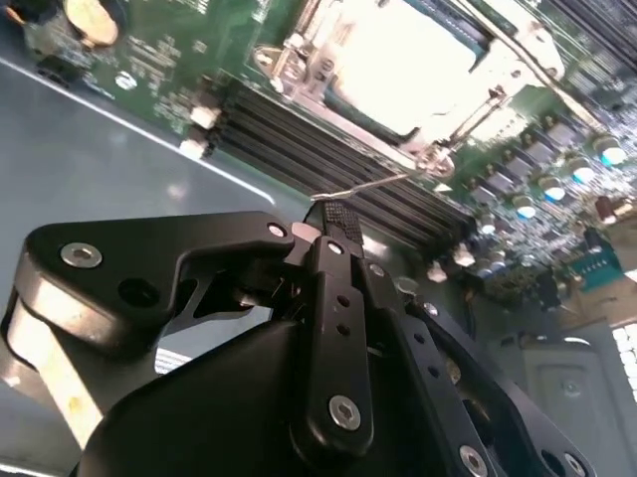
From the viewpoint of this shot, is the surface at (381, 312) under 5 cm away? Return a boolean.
false

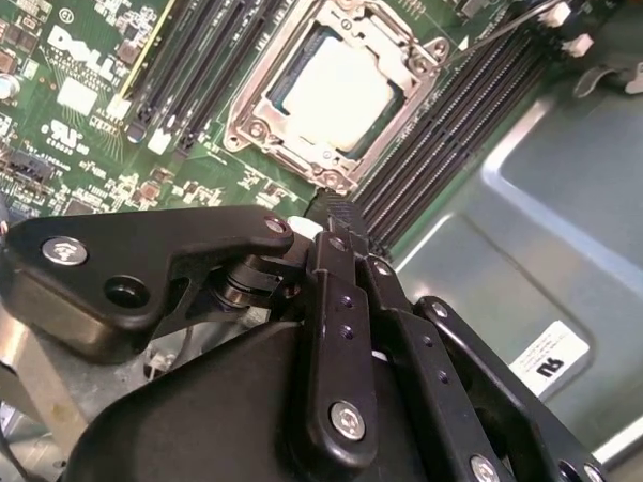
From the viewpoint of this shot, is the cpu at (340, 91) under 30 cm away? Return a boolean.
true

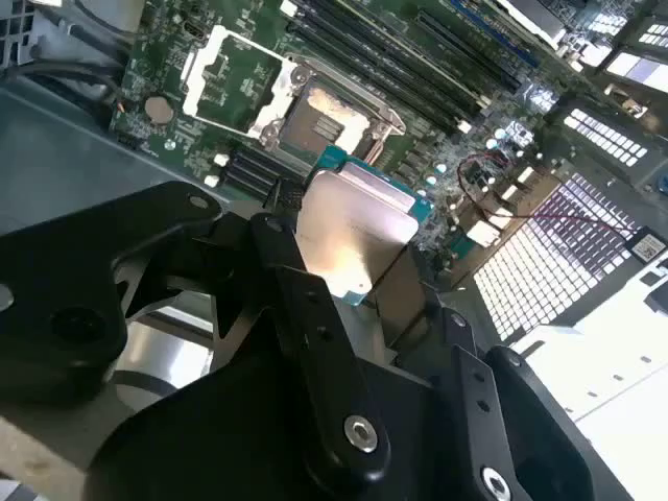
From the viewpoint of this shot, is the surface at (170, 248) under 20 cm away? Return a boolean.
true

